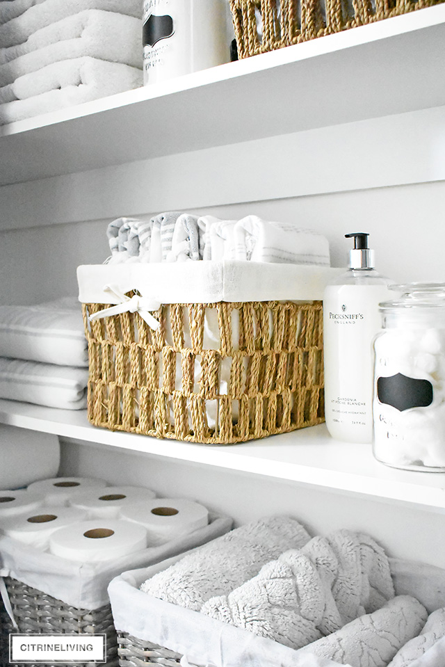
> The white soap dispenser bottle near (352,343): how long? Roughly is fine.
22 centimeters
> what depth is the folded plush towel near (308,590) at
Roughly is fine.
104 centimeters
> Find which of the white soap dispenser bottle near (352,343) and the roll of toilet paper near (98,540) lies farther from the camera.
The roll of toilet paper
> I need the length of the white fabric basket liner near (204,281). Roughly is fine.
29 centimeters
> Estimate the actual length of the roll of toilet paper near (98,540). Roughly is fine.
12 centimeters
> In this picture, how far from the camera is the fabric bow on basket near (130,307)? Roughly is fine.
107 centimeters
> Kindly provide the distance between the folded plush towel near (308,590) and the woven seagrass basket near (202,376). Roughly is fine.
26 centimeters
